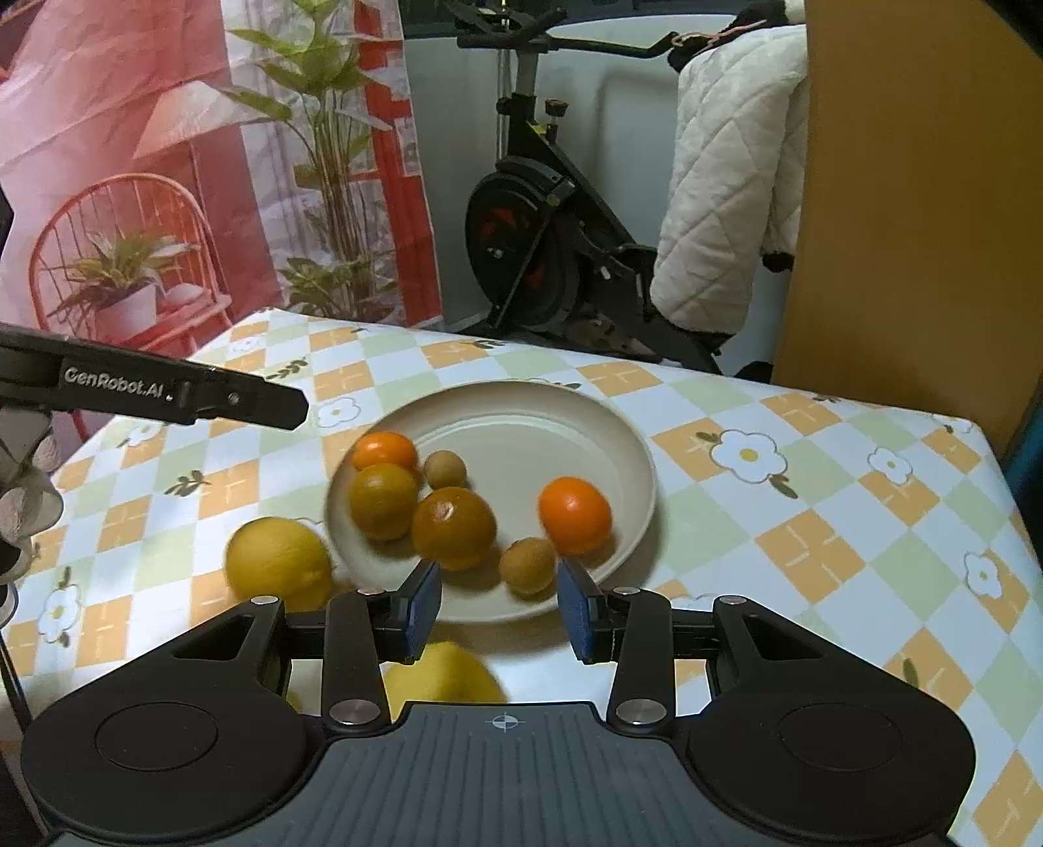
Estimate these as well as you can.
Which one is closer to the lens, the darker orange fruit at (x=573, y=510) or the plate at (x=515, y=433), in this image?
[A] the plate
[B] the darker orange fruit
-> [B] the darker orange fruit
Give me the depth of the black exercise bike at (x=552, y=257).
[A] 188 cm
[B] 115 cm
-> [B] 115 cm
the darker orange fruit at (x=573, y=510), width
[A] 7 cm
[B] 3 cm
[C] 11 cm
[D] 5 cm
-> [B] 3 cm
